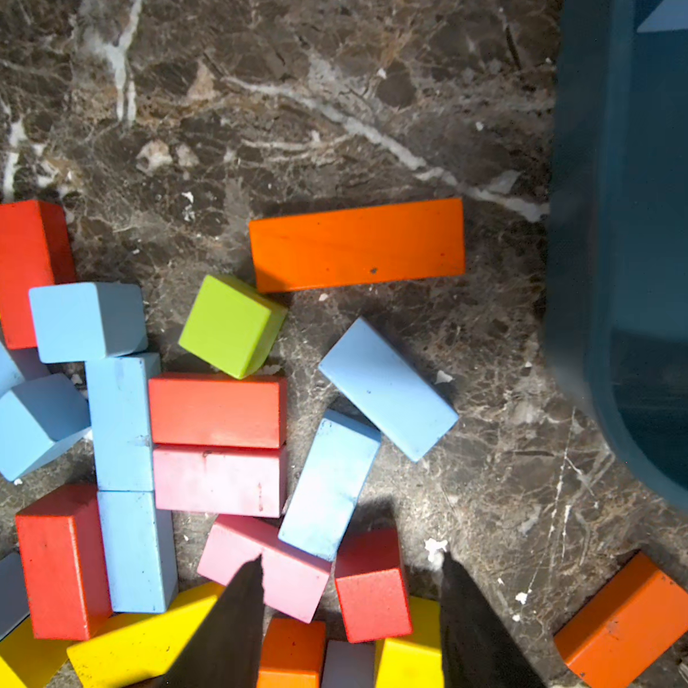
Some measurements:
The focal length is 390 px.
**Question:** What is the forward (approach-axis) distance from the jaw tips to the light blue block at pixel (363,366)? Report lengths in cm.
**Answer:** 8.5

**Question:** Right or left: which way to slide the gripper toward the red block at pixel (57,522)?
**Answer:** left

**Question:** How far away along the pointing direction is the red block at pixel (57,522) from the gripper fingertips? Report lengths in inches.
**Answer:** 2.4

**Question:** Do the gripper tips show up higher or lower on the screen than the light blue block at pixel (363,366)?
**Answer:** Lower

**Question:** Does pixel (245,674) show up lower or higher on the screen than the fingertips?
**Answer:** Lower

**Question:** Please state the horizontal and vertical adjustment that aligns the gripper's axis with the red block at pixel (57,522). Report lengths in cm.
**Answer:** 13.3 left, then 5.3 down

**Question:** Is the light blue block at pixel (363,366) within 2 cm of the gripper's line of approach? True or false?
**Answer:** True

